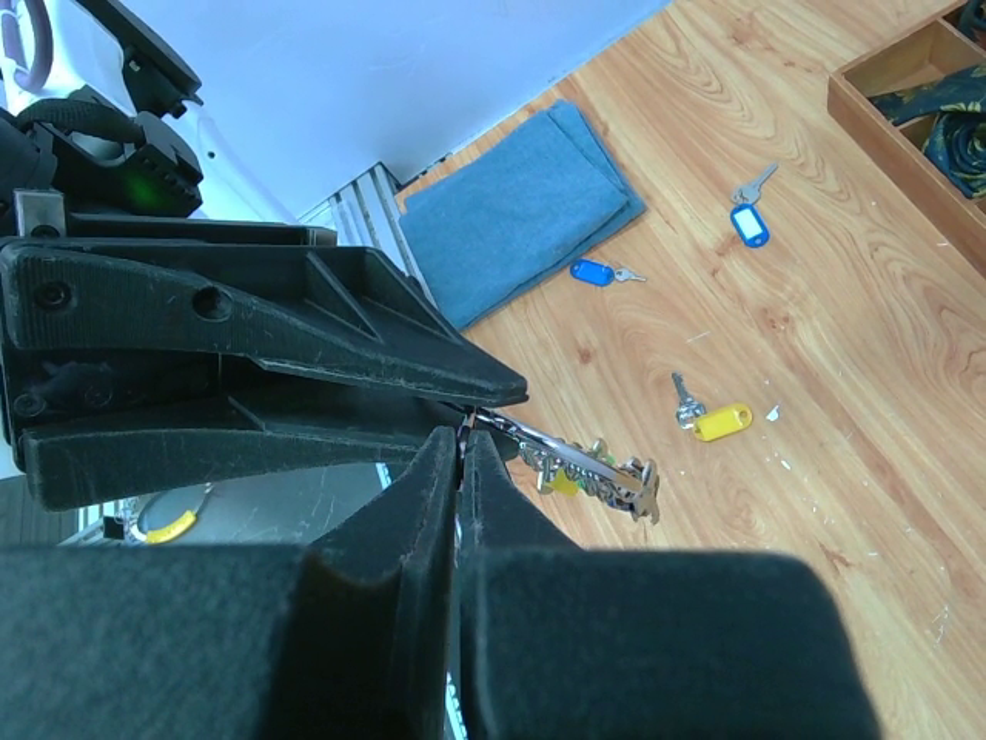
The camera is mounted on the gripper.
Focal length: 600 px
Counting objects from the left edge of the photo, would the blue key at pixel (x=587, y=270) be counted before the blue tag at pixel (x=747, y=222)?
Yes.
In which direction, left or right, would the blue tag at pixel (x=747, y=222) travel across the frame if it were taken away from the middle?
Right.
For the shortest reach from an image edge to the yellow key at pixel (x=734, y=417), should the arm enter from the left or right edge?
Right.
